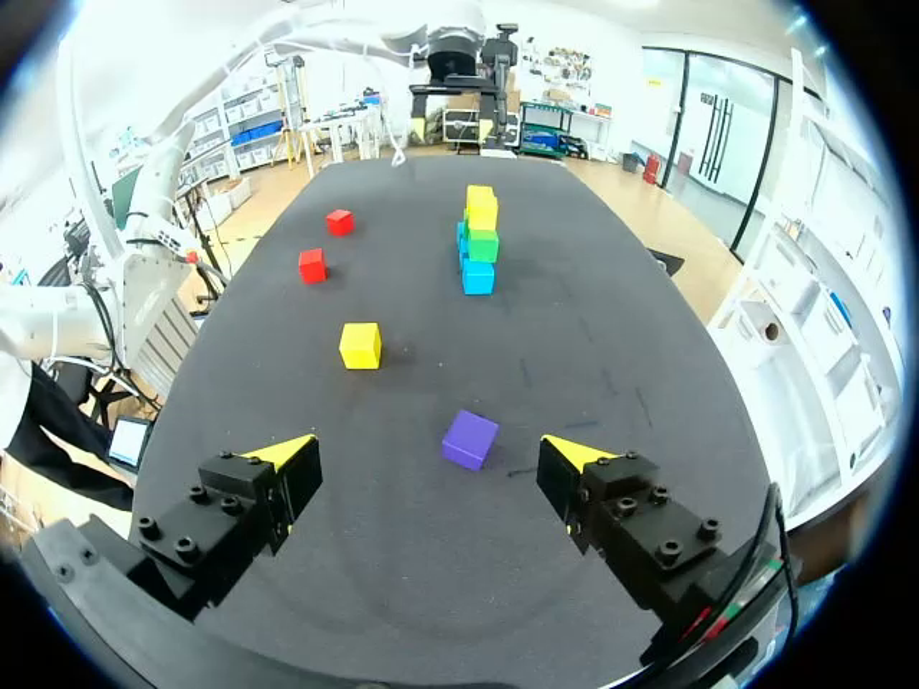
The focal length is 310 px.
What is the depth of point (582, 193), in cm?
56.5
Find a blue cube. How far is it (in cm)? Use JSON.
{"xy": [477, 273], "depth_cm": 31.8}
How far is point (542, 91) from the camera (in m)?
2.96
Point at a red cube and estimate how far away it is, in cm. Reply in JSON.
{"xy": [339, 221], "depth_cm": 41.7}
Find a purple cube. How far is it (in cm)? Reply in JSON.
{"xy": [470, 437], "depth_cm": 19.3}
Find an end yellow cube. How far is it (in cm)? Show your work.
Position in the image: (362, 343)
Endpoints: (360, 323), (360, 368)
Span in pixels = 368 - 323 = 45 px
Actual span ≈ 3.9 cm
Distance from the camera = focal length * actual span / span in pixels = 310 * 3.9 / 45 = 26.9 cm
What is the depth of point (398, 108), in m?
3.09
